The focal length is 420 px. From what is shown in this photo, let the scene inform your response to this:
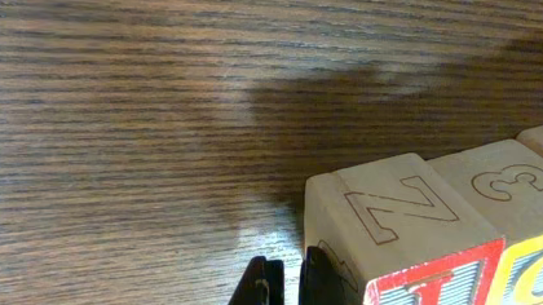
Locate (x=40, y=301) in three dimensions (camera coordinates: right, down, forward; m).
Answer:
(-0.052, 0.033, 0.096)

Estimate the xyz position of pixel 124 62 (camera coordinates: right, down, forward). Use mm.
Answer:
(-25, -16, 72)

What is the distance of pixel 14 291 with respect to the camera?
0.092m

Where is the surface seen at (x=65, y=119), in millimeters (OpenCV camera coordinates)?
(-37, -6, 75)

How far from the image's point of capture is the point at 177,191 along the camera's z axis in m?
0.090

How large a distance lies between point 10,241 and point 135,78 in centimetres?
4.3

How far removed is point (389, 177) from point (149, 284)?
0.204ft

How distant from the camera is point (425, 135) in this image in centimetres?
10.1

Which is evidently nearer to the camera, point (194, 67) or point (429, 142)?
point (194, 67)

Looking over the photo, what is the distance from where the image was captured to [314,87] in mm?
86

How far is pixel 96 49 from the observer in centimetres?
7.0

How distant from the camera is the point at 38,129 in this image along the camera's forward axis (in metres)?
0.074

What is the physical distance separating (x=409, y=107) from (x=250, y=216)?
0.045 meters

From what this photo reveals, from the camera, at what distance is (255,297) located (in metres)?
0.077

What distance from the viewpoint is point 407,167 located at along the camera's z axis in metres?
0.097

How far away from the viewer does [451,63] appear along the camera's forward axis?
0.302ft

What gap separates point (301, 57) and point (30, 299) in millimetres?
79

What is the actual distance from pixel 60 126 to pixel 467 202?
0.084 metres

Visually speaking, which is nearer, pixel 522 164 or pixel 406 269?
pixel 406 269

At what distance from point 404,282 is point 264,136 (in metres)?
0.039

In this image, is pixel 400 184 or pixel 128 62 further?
pixel 400 184
